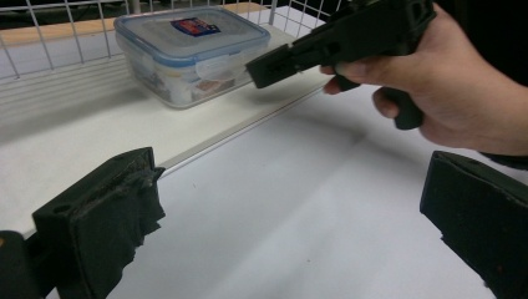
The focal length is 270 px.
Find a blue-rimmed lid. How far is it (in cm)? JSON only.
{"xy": [186, 36], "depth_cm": 22.9}
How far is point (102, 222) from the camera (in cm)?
6.3
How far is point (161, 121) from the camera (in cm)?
22.4
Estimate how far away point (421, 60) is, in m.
0.186
